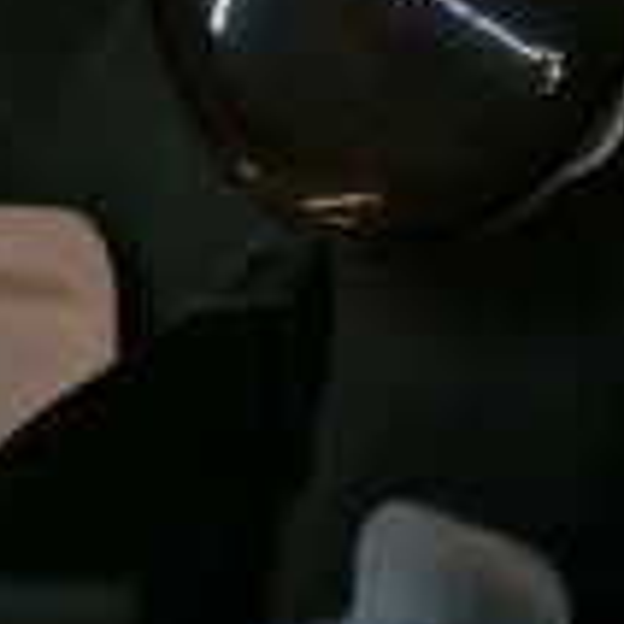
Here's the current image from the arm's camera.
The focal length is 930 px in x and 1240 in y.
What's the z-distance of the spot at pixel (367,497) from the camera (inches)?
~10.0 inches
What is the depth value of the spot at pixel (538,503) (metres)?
~0.236 metres
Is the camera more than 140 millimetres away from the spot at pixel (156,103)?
Yep
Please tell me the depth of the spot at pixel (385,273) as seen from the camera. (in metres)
~0.255 metres
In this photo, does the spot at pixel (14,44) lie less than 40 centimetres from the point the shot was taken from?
Yep
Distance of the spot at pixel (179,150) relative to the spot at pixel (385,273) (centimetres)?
~6.8 centimetres
